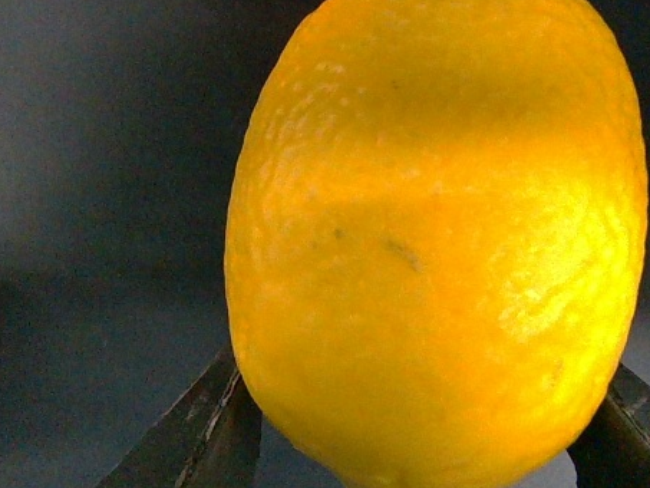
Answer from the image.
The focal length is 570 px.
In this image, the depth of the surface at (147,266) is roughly 21.7 centimeters.
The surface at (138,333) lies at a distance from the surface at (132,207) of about 4.7 centimeters.
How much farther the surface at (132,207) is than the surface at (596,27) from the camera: 14.7 centimeters.
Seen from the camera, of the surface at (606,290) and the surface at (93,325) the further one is the surface at (93,325).
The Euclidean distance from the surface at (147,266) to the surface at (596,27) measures 18.0 centimeters.
